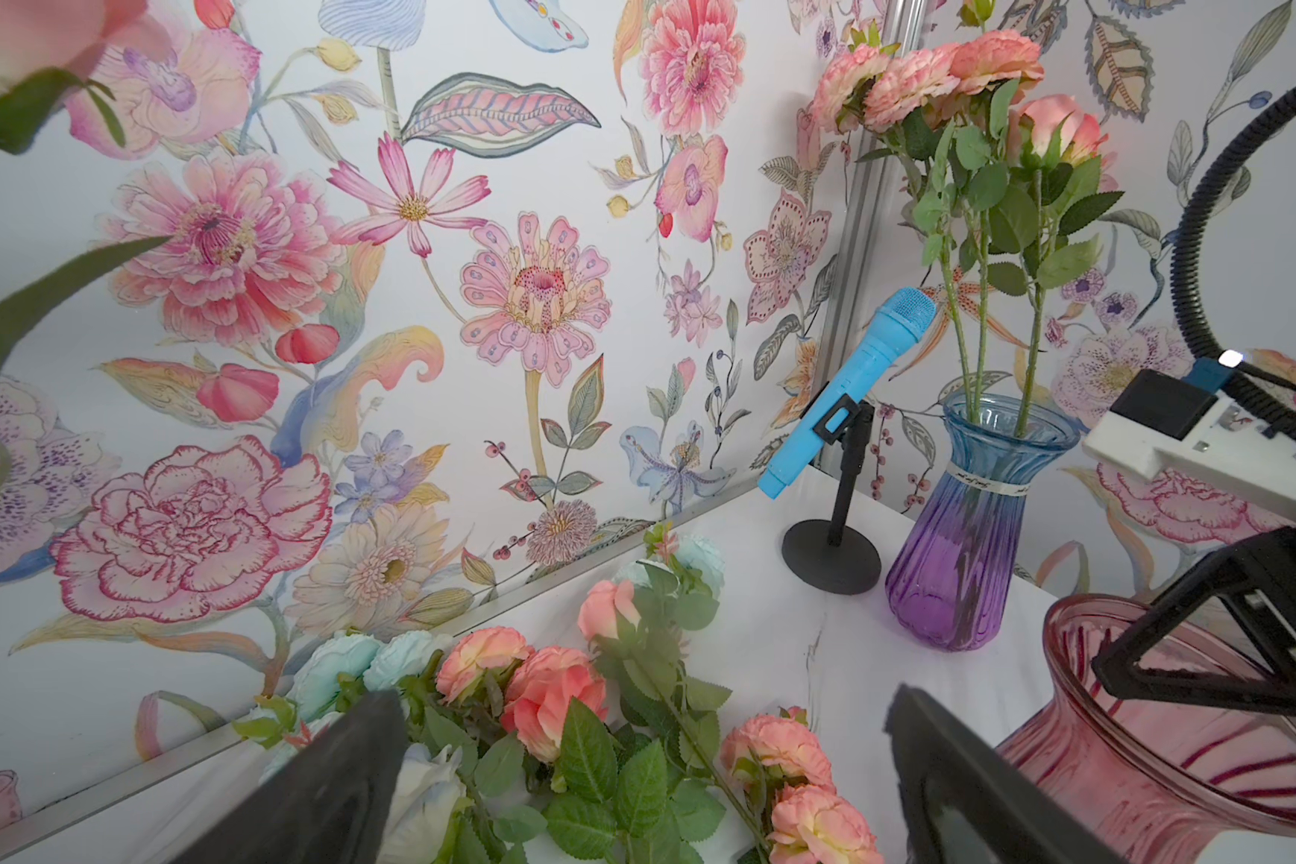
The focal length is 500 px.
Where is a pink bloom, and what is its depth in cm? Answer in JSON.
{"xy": [189, 532], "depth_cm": 35.5}
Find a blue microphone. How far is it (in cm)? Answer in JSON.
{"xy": [905, 314], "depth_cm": 46.8}
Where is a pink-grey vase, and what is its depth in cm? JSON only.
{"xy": [1164, 774], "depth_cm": 18.9}
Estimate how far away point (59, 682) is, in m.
0.343
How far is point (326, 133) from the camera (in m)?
0.325
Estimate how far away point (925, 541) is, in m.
0.493
